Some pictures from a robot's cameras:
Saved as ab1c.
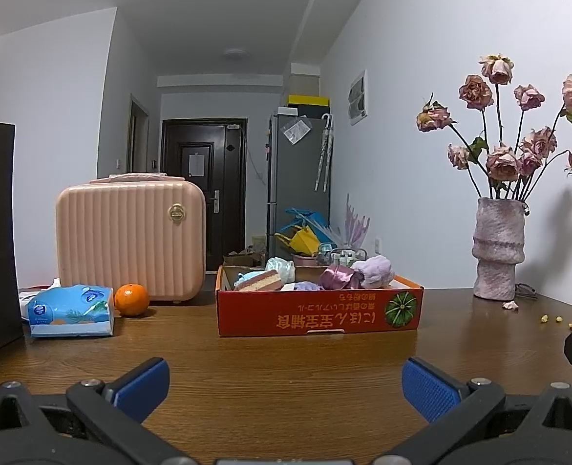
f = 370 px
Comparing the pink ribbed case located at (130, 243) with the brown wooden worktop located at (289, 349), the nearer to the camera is the brown wooden worktop.
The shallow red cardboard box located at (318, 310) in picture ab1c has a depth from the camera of 52.5 centimetres.
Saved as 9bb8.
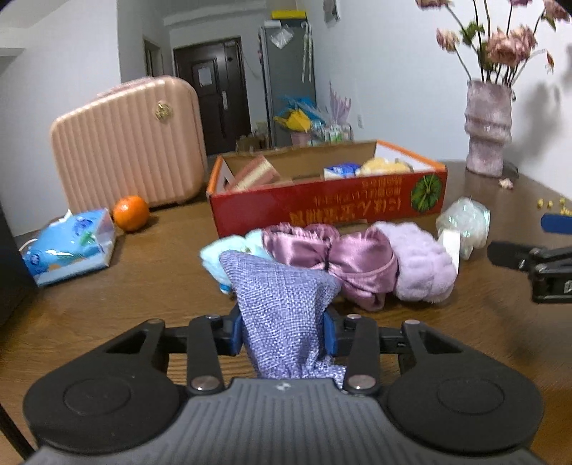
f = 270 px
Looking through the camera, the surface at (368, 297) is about 19.7 centimetres away.
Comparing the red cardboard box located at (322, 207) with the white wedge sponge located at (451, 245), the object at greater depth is the red cardboard box.
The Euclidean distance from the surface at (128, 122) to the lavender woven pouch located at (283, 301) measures 42.0 centimetres.
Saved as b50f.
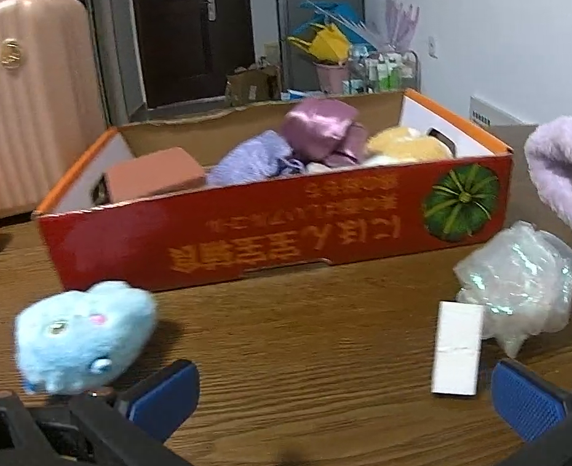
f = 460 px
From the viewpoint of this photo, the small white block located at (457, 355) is 19.2 centimetres away.
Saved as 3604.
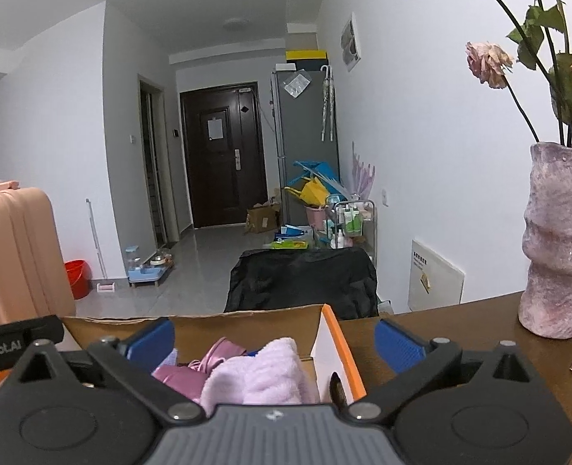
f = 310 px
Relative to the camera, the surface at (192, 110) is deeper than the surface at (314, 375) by 386.9 centimetres.
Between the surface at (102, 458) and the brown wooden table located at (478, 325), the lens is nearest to the surface at (102, 458).
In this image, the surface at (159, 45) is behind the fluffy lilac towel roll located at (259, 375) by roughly 311.4 centimetres.
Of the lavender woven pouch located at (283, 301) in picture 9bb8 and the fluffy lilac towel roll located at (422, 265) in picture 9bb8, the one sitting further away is the fluffy lilac towel roll.
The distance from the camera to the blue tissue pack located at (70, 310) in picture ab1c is 45.3 centimetres.
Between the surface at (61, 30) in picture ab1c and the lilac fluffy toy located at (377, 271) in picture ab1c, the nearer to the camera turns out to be the lilac fluffy toy located at (377, 271) in picture ab1c.
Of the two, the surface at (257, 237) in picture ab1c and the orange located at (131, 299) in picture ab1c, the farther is the surface at (257, 237) in picture ab1c.
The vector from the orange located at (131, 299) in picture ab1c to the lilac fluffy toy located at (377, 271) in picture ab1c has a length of 41.3 centimetres.
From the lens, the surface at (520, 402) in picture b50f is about 10.8 centimetres away.
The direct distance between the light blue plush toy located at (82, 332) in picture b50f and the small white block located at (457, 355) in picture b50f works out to 18.3 centimetres.
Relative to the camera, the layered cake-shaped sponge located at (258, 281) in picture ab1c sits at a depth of 56.0 centimetres.
